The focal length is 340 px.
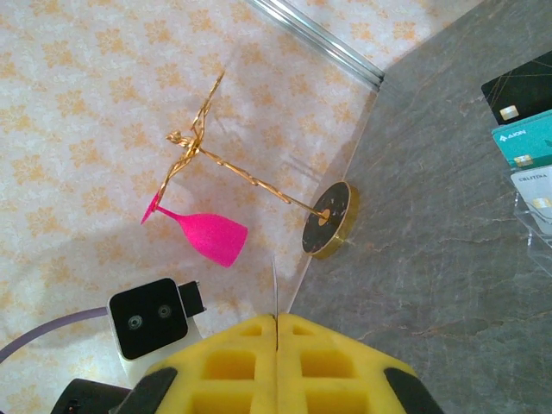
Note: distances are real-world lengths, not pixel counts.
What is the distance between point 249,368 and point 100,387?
0.247 m

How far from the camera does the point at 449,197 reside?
39.7 cm

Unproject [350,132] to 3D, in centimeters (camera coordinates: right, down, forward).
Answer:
(17.1, -17.3, 81.0)

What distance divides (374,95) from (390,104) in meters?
0.193

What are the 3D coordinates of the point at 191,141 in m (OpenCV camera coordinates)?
(-0.144, -0.101, 0.548)

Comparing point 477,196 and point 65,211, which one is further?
point 65,211

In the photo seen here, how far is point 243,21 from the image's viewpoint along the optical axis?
73.5cm

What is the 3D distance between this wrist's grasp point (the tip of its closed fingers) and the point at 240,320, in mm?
642

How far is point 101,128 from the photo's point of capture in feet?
2.073

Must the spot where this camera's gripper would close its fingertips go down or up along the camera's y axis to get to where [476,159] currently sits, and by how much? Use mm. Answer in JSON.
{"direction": "up", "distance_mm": 87}

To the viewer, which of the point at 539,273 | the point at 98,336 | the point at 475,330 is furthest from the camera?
the point at 98,336

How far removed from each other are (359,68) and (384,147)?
0.982 ft

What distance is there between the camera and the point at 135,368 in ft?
0.653

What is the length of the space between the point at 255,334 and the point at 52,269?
655 millimetres

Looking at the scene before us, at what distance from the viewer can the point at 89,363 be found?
0.578 meters

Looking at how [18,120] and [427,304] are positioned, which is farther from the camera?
[18,120]

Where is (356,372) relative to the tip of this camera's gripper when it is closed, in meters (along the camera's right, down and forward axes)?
(0.014, -0.003, -0.029)

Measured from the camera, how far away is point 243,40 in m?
0.734

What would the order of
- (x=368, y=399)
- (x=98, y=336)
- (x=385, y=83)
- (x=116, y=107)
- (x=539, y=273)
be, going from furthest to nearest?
(x=385, y=83) → (x=116, y=107) → (x=98, y=336) → (x=539, y=273) → (x=368, y=399)

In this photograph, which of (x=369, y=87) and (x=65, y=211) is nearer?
(x=65, y=211)

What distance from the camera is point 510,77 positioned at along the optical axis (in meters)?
0.234

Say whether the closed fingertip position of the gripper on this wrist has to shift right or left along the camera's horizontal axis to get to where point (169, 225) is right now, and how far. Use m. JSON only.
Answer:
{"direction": "left", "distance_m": 0.217}

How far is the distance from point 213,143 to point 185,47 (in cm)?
20.5

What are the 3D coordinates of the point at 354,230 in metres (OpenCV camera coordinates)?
(0.125, 0.044, 0.557)

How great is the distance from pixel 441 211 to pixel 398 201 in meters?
0.090

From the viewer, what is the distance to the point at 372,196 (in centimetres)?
55.7

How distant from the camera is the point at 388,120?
63.5cm
